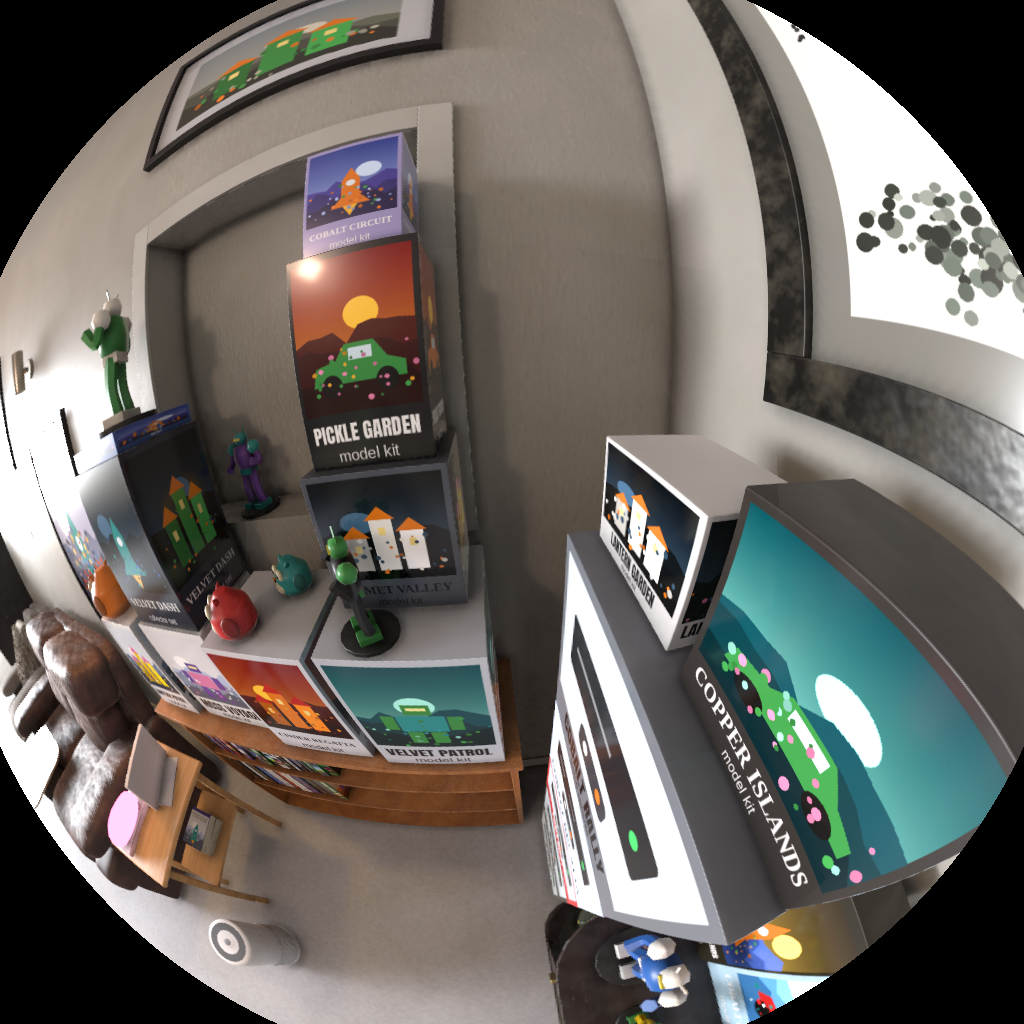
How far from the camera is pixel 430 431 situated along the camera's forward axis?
391 mm

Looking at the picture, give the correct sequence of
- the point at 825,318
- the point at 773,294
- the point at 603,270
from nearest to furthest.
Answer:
the point at 825,318, the point at 773,294, the point at 603,270

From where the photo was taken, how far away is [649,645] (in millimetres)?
199

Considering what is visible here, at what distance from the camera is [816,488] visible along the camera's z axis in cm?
11.1

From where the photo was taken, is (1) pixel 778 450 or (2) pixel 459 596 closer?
(1) pixel 778 450

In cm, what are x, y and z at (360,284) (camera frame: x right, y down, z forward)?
(-17.3, -26.0, 30.0)

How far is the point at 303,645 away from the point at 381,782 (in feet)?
2.08

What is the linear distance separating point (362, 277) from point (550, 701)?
114.2cm

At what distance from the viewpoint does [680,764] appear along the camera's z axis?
12.3 centimetres

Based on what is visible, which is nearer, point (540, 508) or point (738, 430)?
point (738, 430)

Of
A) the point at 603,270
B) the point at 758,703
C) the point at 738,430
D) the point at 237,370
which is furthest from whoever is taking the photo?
the point at 237,370

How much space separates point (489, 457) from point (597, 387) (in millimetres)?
228

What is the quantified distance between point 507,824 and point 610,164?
197.5 centimetres

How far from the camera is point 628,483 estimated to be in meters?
0.24

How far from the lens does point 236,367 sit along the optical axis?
556 mm

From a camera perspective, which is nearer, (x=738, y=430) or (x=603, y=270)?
(x=738, y=430)

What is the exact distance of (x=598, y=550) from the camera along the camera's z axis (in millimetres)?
302

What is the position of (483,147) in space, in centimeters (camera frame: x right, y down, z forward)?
(-4.8, -61.3, 33.1)

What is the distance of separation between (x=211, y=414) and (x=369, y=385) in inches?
25.13

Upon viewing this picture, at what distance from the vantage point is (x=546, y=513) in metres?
0.66

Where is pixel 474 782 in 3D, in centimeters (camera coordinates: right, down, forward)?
(-10.4, 74.9, 72.8)

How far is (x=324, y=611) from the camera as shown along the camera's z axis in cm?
51.1

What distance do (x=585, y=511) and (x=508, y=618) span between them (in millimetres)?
316
